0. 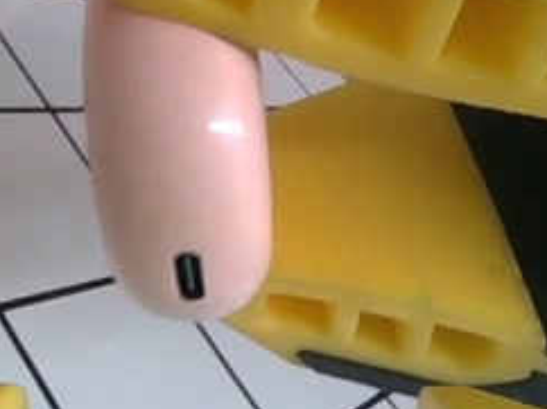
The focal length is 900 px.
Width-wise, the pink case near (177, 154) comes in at 0.8 in.
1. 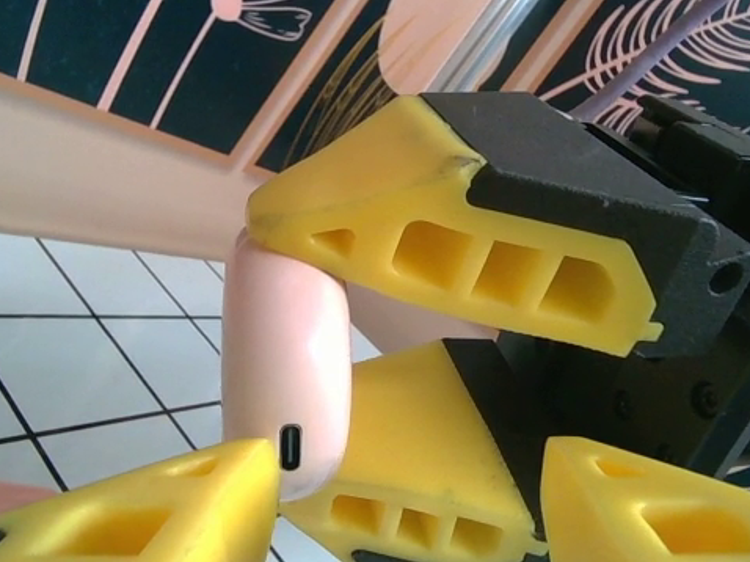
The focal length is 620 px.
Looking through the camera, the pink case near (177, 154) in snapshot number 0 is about 3.7 in away.
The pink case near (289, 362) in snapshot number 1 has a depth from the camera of 3.6 in.
